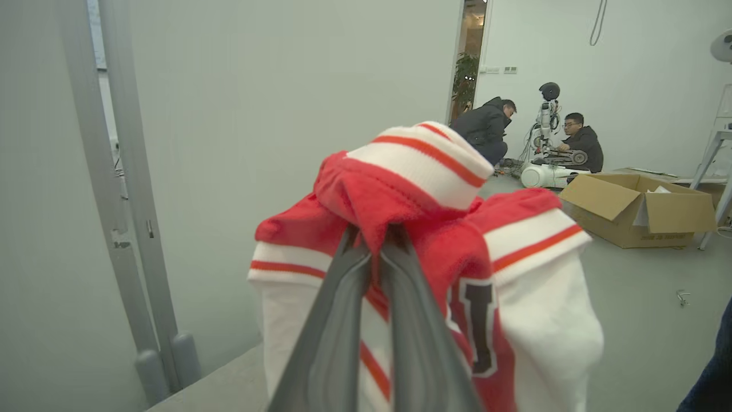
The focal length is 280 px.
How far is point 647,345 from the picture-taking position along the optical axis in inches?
18.42

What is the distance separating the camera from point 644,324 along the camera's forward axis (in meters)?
0.517

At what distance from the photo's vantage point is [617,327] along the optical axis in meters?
0.512

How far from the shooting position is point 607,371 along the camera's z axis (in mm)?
419

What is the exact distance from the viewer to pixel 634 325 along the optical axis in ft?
1.682
